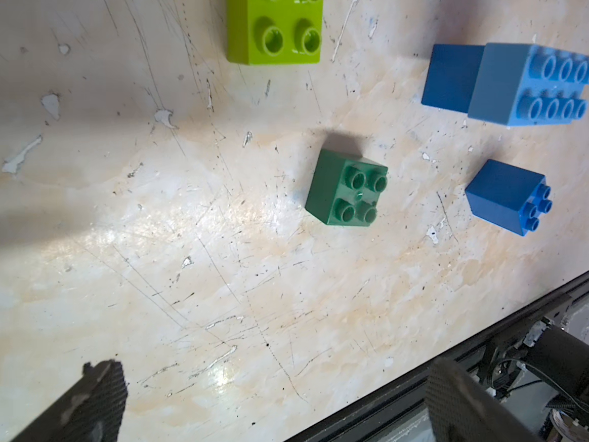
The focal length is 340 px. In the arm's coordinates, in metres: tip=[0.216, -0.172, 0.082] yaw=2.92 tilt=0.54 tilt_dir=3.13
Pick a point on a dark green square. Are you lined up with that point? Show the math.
Dark green square: pixel (346, 186)
Where the gripper would land: (190, 255)
Error right in the picture ≈ 0.071 m
Error up in the picture ≈ 0.025 m
Picture right, in the arm's axes = (cos(yaw), sin(yaw)) = (cos(2.92), sin(2.92)) = (-0.976, 0.220)
Picture up, in the arm's axes = (-sin(yaw), cos(yaw)) = (-0.220, -0.976)
Move = error right * picture right + error up * picture up = 0.071 * (-0.976, 0.220) + 0.025 * (-0.220, -0.976) = (-0.075, -0.009) m
Goal = tip + move = (0.216, -0.172) + (-0.075, -0.009) = (0.141, -0.181) m
Length of the move = sqrt((-0.075)^2 + (-0.009)^2) = 0.076 m
Lined up (within 0.02 m)? 0.076 >= 0.02, so no
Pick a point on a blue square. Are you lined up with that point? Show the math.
Blue square: pixel (507, 194)
Where the gripper would land: (190, 255)
Error right in the picture ≈ 0.218 m
Error up in the picture ≈ -0.007 m, after correcting for the viewing angle (in raw pixels, the point is above the landing spot)
Picture right, in the arm's axes = (cos(yaw), sin(yaw)) = (cos(2.92), sin(2.92)) = (-0.976, 0.220)
Picture up, in the arm's axes = (-sin(yaw), cos(yaw)) = (-0.220, -0.976)
Move = error right * picture right + error up * picture up = 0.218 * (-0.976, 0.220) + (-0.007) * (-0.220, -0.976) = (-0.211, 0.055) m
Goal = tip + move = (0.216, -0.172) + (-0.211, 0.055) = (0.005, -0.117) m
Length of the move = sqrt((-0.211)^2 + 0.055^2) = 0.218 m
Lined up (within 0.02 m)? 0.218 >= 0.02, so no
